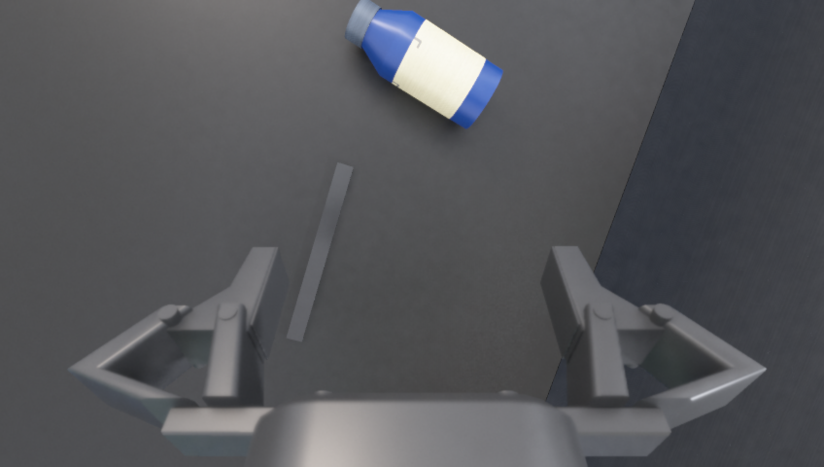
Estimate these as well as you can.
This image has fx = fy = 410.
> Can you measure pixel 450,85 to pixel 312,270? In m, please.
About 0.17 m
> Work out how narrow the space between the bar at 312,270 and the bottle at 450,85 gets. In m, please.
About 0.07 m
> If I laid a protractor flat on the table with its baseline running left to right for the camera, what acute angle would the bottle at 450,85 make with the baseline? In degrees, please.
About 30°
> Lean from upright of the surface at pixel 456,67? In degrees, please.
About 88°
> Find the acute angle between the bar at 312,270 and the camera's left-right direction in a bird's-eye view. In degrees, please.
About 73°
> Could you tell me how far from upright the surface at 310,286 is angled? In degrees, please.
About 90°
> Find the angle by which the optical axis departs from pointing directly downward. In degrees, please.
About 9°
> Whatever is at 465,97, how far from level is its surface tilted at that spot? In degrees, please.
About 29°
